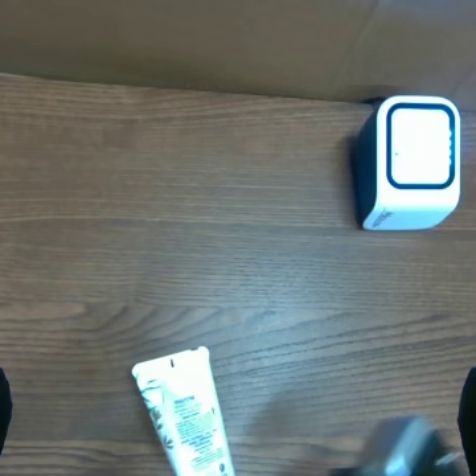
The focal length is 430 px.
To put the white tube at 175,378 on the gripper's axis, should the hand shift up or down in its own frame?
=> down
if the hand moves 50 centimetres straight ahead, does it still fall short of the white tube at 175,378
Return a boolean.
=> false
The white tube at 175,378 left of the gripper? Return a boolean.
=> true
